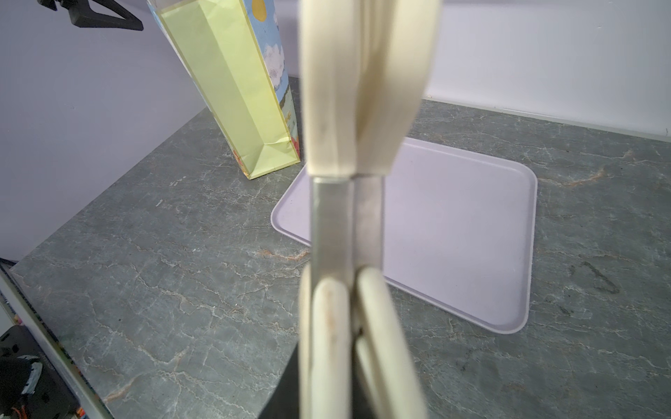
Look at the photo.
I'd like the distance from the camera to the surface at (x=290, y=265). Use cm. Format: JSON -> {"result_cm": 36.5}
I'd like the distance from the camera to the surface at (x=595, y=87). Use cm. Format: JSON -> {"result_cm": 41.9}
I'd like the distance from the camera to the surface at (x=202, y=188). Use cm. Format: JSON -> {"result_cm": 49.0}
